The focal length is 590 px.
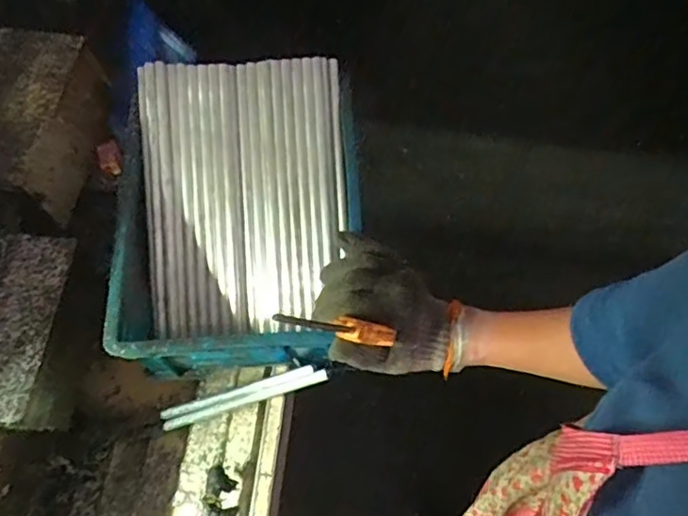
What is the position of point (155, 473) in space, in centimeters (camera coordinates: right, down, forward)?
(-23.6, 26.9, 73.2)

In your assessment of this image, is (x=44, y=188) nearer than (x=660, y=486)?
No

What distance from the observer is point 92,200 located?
2.715 feet

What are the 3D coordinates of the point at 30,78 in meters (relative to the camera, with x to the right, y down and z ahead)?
(-0.394, -0.226, 0.737)

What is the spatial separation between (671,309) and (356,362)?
27.3 centimetres

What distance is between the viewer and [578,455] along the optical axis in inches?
12.47

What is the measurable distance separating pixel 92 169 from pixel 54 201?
0.328ft

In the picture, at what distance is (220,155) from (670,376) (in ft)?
1.69

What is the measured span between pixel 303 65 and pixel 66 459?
1.809 feet

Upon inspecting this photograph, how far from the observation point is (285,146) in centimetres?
67.4

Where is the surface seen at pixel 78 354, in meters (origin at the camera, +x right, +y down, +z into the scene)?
(-0.343, 0.125, 0.757)

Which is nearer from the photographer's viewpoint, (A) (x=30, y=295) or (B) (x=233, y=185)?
(A) (x=30, y=295)

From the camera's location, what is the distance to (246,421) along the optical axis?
732mm

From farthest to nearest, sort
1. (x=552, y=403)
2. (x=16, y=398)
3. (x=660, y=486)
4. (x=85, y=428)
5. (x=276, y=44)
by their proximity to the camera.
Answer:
(x=276, y=44), (x=85, y=428), (x=552, y=403), (x=16, y=398), (x=660, y=486)

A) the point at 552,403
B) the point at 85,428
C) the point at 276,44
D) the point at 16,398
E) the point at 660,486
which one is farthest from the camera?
the point at 276,44

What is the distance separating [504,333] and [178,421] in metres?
0.41

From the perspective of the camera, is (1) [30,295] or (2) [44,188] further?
(2) [44,188]

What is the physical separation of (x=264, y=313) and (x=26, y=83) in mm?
421

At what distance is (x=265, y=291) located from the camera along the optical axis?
66.5 centimetres

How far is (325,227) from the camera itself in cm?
66.4

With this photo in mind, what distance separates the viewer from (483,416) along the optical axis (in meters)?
0.68

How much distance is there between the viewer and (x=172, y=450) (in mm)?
741

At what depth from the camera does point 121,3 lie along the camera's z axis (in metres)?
1.30
